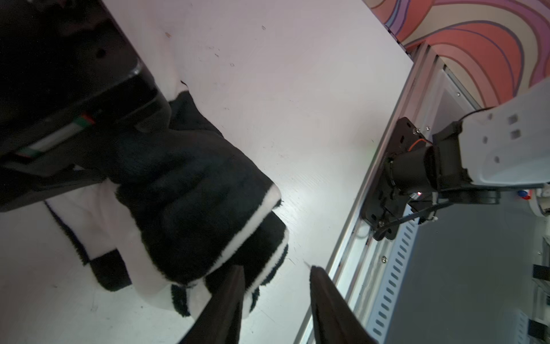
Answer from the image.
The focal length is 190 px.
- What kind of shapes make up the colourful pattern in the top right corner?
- Wavy, curved bands
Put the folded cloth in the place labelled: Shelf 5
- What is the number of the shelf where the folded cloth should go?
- The folded cloth should go on shelf 5.
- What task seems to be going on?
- A robot seems to be handling or folding a piece of cloth on a table.
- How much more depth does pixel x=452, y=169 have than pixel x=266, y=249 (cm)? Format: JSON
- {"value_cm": 7.3}
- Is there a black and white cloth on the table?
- Yes, there is.
